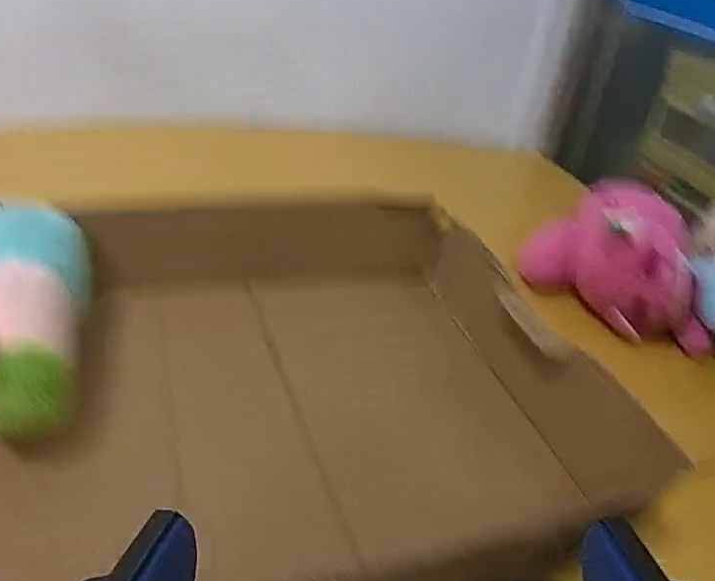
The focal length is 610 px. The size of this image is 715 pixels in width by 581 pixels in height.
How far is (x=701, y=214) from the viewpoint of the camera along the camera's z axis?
0.883 metres

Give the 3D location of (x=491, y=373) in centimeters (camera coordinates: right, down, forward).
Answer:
(10.9, 6.7, 48.0)

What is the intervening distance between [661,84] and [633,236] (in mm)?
570

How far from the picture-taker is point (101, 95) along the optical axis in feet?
2.812

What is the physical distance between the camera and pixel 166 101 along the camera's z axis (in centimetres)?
90.1

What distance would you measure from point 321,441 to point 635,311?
36.2 centimetres

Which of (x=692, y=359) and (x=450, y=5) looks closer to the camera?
(x=692, y=359)

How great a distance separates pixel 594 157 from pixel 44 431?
1.084m

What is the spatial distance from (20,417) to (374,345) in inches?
10.96

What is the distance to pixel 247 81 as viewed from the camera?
0.929 meters

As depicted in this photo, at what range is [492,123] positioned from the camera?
3.674ft

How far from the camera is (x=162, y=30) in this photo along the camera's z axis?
2.742 ft

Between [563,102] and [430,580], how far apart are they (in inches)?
41.94

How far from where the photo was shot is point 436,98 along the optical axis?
1.054 m

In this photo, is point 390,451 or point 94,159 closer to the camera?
point 390,451

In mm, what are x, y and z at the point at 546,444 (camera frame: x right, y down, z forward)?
(138, 111, 416)

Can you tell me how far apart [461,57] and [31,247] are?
86.7 centimetres

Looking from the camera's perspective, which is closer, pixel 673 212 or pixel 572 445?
pixel 572 445

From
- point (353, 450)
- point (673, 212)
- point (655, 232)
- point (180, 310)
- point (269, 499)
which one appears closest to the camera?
point (269, 499)

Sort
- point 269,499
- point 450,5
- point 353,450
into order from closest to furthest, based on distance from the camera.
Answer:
point 269,499 → point 353,450 → point 450,5

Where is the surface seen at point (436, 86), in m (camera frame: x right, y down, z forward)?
(0.137, -0.368, 1.039)

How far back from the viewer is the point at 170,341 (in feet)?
1.446

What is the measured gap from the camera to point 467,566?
243mm
